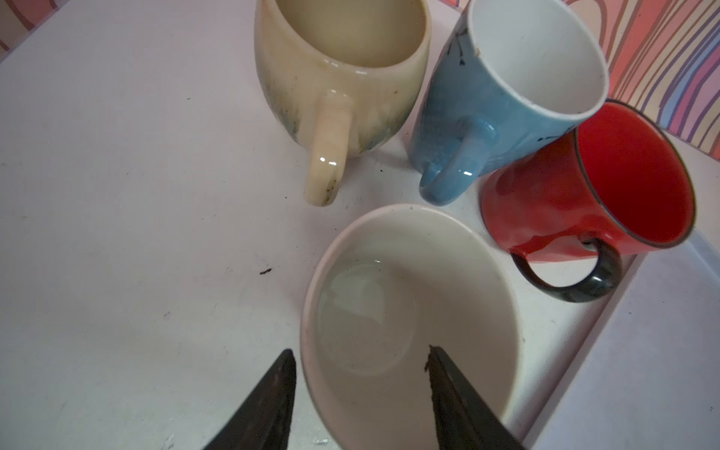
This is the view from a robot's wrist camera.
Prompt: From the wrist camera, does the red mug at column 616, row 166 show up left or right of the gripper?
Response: right

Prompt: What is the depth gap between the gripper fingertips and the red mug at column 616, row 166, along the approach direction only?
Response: 11.5 centimeters

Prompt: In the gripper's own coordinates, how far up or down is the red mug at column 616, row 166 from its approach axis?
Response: up 3.9 centimeters

